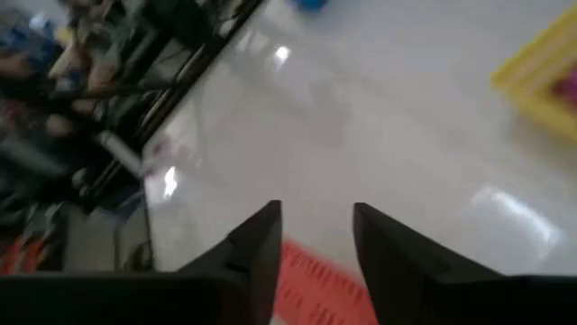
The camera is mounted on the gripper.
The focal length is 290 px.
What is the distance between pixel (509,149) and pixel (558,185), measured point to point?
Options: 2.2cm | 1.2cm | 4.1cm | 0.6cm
4.1cm
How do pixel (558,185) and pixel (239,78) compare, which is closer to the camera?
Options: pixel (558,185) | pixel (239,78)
pixel (558,185)
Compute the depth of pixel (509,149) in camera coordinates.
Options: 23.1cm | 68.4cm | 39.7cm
23.1cm
